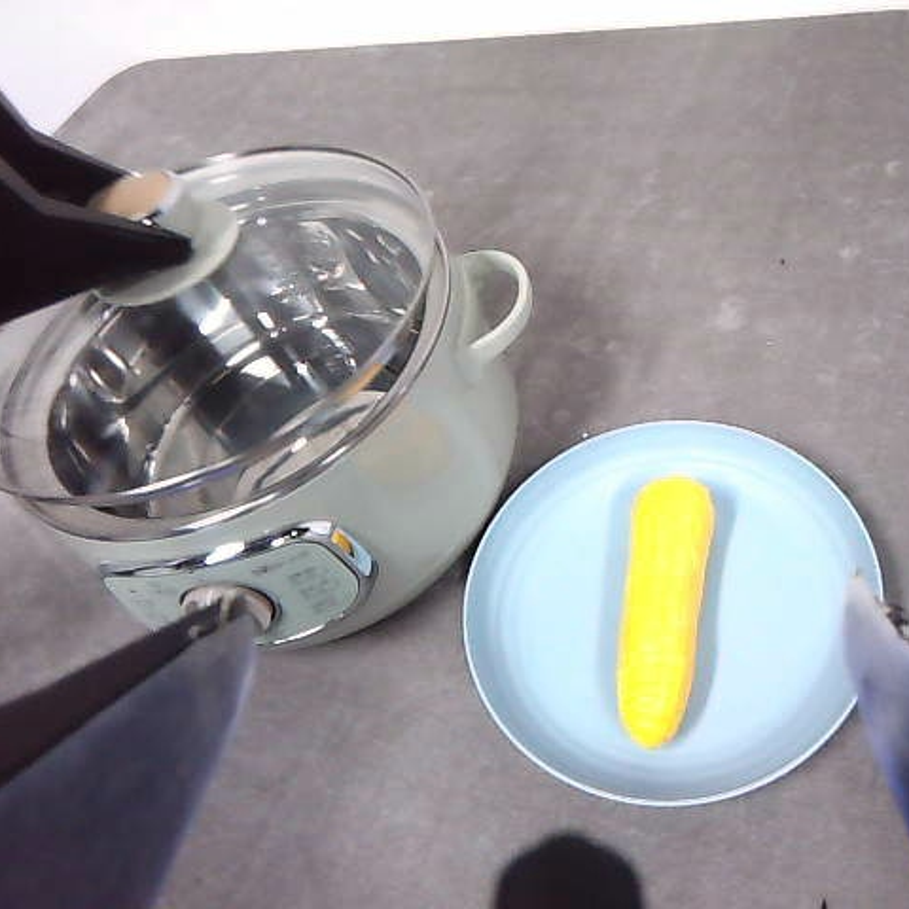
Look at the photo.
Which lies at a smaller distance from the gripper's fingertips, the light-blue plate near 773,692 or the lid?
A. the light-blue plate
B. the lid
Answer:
A. the light-blue plate
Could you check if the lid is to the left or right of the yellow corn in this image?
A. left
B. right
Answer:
A. left
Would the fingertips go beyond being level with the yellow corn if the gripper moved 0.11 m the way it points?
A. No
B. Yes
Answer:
A. No
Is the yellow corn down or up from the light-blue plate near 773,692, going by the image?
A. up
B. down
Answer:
A. up
